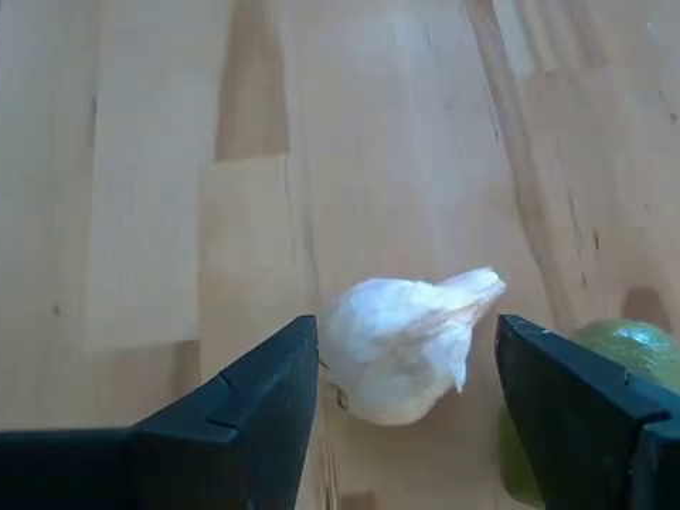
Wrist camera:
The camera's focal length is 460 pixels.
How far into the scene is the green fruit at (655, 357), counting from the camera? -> about 11.3 cm
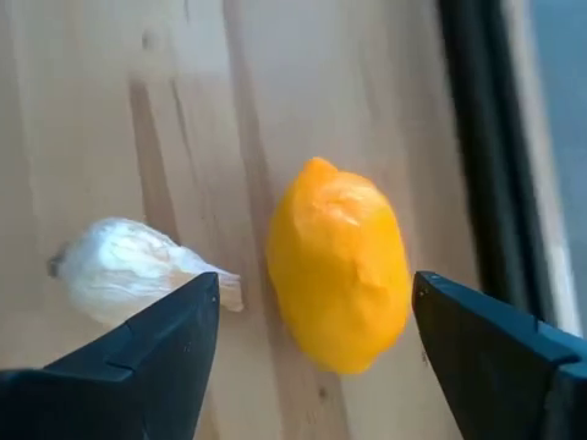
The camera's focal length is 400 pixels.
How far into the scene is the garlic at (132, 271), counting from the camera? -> about 12.9 cm
